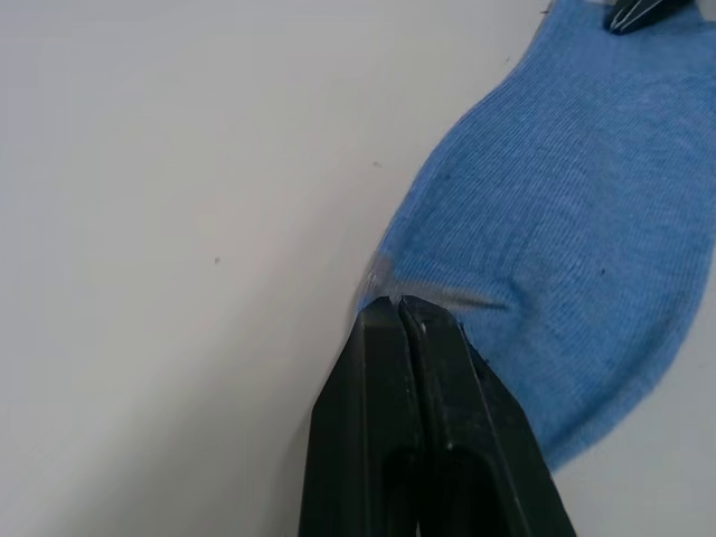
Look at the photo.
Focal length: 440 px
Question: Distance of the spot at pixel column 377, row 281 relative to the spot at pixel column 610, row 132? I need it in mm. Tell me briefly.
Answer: It comes to 88 millimetres.

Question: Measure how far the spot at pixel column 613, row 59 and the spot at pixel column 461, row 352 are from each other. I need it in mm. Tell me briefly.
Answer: Somewhere around 139 millimetres.

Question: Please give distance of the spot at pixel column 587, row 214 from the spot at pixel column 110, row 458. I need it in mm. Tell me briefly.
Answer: roughly 122 millimetres

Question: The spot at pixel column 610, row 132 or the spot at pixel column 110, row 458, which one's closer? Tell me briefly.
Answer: The nearer one is the spot at pixel column 110, row 458.

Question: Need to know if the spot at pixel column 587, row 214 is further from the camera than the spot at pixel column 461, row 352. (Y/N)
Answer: Y

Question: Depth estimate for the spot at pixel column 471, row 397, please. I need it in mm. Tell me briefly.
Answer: About 62 millimetres.

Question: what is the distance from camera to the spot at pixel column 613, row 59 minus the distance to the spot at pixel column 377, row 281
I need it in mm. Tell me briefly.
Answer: Approximately 47 millimetres.

